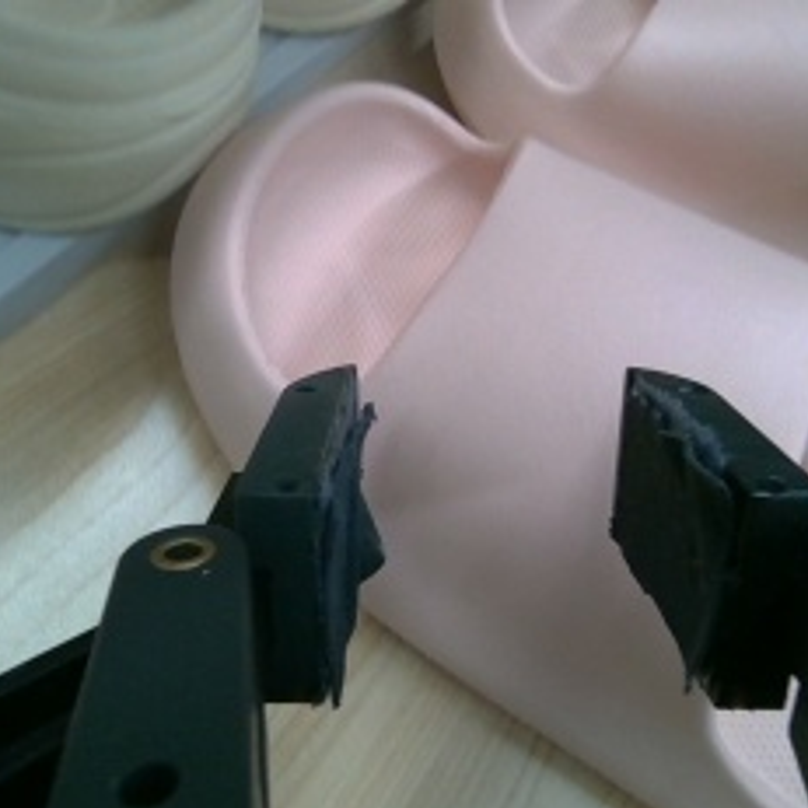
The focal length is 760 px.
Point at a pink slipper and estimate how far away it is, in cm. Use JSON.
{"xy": [417, 253], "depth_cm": 18.7}
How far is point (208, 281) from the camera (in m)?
0.15
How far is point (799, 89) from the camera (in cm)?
19.5
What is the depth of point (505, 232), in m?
0.15
